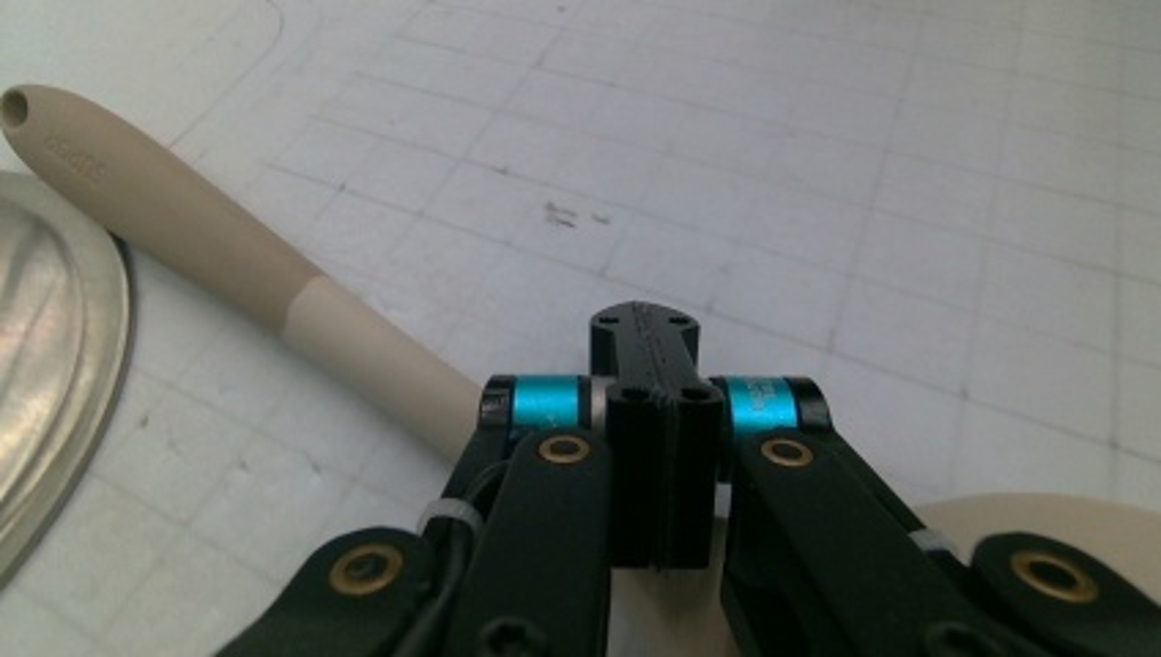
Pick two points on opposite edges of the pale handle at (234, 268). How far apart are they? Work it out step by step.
Physical span: about 1.7 cm
Edge pixels: (216, 295), (264, 228)
Span in pixels = sqrt((264 - 216)^2 + (295 - 228)^2) = 82 px
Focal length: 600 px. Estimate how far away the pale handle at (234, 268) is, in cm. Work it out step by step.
Depth = focal length * physical span / span in pixels = 600 * 1.7 / 82 = 12.4 cm
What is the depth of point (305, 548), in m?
0.103
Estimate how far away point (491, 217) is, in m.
0.139
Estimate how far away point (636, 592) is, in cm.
8.3
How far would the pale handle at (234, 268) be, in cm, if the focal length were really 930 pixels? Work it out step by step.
Depth = focal length * physical span / span in pixels = 930 * 1.7 / 82 = 19.3 cm
